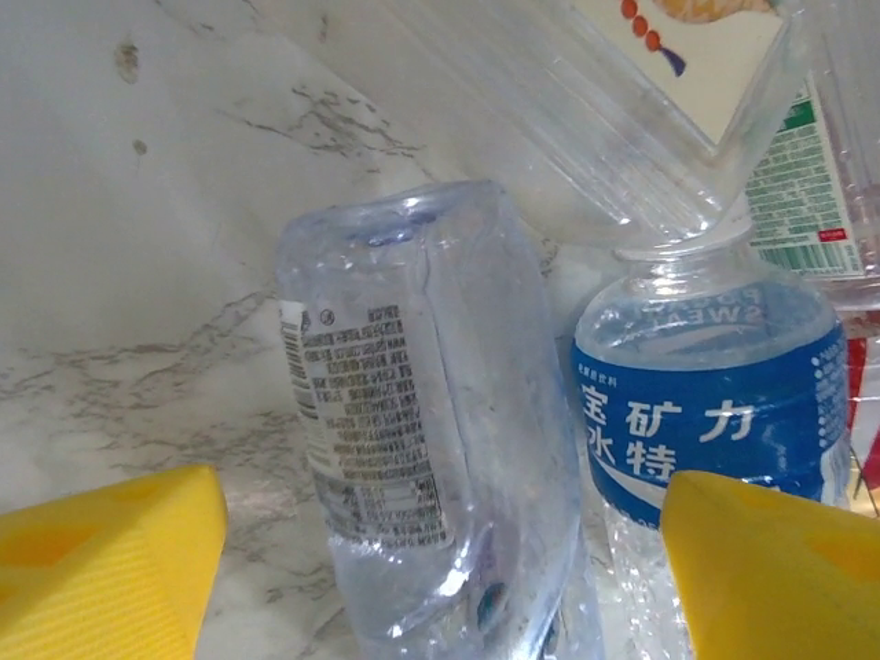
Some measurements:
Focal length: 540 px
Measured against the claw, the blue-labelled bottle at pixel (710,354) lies right.
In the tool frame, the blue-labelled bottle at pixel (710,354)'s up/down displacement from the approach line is one centimetre up.
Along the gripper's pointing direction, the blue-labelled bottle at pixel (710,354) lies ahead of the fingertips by three centimetres.
